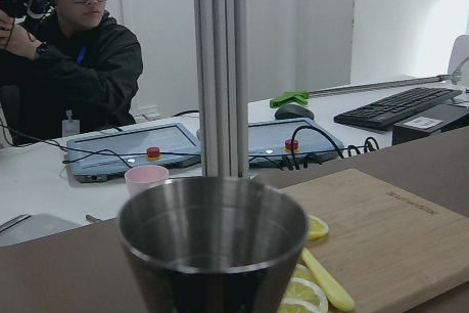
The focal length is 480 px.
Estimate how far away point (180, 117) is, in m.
1.383
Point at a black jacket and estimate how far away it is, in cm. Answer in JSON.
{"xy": [98, 87], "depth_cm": 142.3}
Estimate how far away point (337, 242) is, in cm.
51.8
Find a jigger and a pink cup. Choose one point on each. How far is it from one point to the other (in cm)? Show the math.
Jigger: pixel (212, 243), depth ≈ 14.2 cm
Pink cup: pixel (142, 177), depth ≈ 84.2 cm
Offset in the image plane ≈ 8.9 cm
Depth offset = 84.2 - 14.2 = 70.0 cm
Straight-line distance = √(offset in the image plane² + depth offset²) = √(8.9² + 70.0²) = 70.6 cm
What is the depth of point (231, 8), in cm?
58.5
